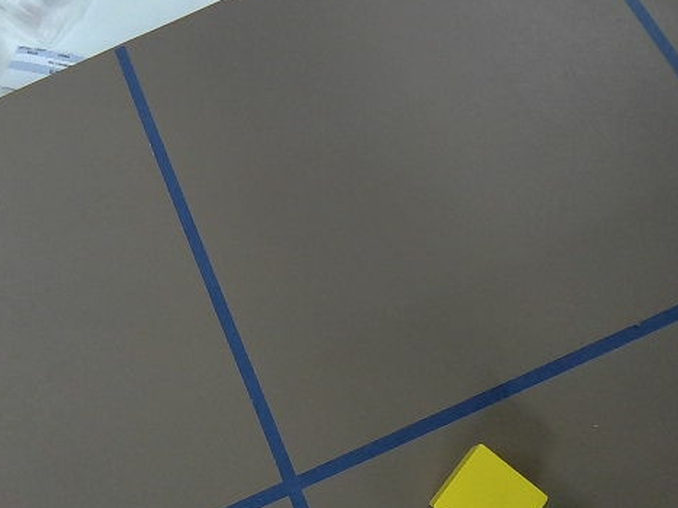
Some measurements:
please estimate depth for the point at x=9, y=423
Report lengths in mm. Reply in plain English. Seen from the camera, the point at x=9, y=423 lies at a depth of 495 mm.
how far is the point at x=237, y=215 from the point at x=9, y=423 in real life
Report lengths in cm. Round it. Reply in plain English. A straight line from the point at x=9, y=423 to the point at x=237, y=215 would be 23 cm long.
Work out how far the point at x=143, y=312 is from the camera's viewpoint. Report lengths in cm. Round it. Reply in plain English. Looking through the camera, the point at x=143, y=312 is about 51 cm away.
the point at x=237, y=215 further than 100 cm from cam No.
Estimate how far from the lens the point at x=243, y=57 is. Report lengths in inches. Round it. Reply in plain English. The depth of the point at x=243, y=57 is 23 in.
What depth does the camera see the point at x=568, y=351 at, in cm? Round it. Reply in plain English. From the viewpoint of this photo, the point at x=568, y=351 is 48 cm away.
